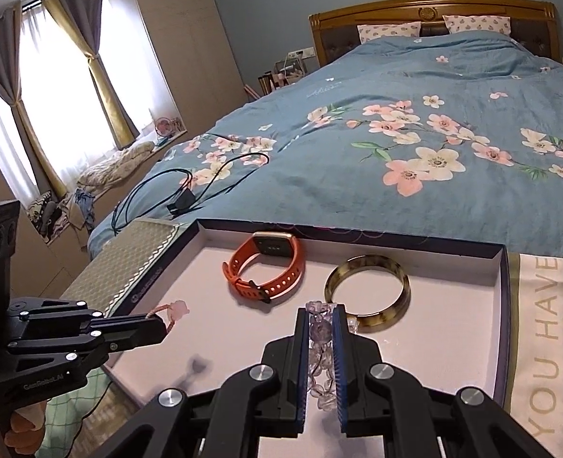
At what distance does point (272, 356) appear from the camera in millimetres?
89

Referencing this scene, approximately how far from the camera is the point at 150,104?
2.367 meters

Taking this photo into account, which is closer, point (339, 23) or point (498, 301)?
point (498, 301)

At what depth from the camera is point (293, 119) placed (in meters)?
0.916

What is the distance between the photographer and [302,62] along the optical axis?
2.237 m

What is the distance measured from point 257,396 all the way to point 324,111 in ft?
2.710

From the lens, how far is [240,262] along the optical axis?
10.52 inches

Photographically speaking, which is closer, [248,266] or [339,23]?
[248,266]

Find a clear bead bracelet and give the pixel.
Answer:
(323, 361)

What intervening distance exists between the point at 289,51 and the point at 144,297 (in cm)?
255.9

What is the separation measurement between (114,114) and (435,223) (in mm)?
2569

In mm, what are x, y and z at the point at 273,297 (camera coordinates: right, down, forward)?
(-7, 55, 233)

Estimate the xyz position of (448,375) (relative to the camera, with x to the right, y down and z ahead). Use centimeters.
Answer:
(9.6, 8.6, 13.6)

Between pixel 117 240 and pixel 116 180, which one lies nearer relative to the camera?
pixel 117 240

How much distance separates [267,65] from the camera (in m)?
2.459

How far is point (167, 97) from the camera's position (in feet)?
7.220

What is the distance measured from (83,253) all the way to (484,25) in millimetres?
2969

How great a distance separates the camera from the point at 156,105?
2.342 metres
